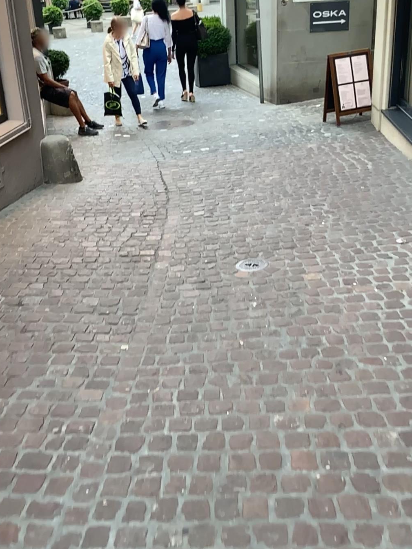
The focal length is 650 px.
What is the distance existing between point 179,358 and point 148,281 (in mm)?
958

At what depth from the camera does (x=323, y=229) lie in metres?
4.55

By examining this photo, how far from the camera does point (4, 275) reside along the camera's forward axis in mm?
4048

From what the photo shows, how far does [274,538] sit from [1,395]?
1.38 metres

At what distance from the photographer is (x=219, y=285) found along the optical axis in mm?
3824

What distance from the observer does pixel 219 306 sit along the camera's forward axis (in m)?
3.56

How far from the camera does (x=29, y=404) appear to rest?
2.75 meters

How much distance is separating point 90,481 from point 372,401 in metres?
1.14

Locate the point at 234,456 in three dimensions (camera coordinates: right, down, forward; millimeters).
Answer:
(103, 654, 2372)

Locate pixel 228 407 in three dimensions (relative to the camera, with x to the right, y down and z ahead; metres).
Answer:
(0.09, 0.54, 2.66)

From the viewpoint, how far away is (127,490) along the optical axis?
2246 millimetres

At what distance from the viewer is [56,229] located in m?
4.85

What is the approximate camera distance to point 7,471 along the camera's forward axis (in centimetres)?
235

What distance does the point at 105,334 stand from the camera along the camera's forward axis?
3.33m

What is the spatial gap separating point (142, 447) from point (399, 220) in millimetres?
2857

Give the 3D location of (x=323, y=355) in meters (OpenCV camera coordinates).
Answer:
(0.54, 0.37, 2.99)
